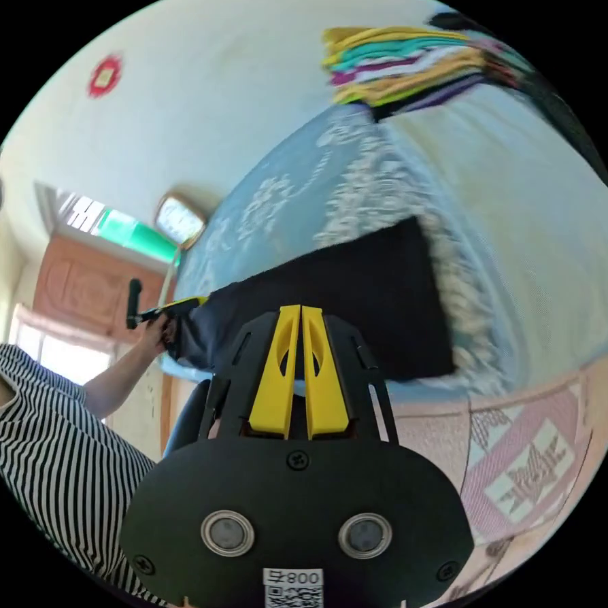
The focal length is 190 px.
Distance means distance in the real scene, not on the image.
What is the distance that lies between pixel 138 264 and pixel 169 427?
2.491 meters

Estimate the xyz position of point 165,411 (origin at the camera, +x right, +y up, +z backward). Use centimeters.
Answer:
(-218.4, -167.1, -223.5)

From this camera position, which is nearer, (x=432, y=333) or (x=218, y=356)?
(x=432, y=333)

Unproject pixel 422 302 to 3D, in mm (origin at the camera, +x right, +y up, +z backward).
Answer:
(120, 3, -173)

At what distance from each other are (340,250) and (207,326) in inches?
15.67

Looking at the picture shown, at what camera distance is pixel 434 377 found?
0.490 feet

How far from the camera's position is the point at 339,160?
1.163 feet

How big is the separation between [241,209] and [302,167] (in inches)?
12.30

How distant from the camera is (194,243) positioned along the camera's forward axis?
107.9 cm

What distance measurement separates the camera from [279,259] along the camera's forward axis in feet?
1.210

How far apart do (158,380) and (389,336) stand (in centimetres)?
333.0

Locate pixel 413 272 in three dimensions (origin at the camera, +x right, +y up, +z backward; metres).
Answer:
(0.119, 0.035, -0.189)

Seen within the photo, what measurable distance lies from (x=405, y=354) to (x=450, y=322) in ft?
0.178

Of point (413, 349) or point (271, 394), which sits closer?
point (271, 394)

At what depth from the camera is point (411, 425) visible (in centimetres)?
54.1

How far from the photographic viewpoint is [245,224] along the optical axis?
0.575 m

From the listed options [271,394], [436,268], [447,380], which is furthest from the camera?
[436,268]

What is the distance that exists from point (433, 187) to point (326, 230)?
179 millimetres

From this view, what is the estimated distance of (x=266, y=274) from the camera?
0.368 m

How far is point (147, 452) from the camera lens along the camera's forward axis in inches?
70.29

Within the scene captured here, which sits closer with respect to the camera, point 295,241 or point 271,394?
point 271,394

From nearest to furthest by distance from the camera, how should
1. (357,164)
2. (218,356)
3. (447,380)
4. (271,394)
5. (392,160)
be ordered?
(271,394) < (447,380) < (392,160) < (357,164) < (218,356)

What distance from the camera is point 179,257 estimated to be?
1146mm
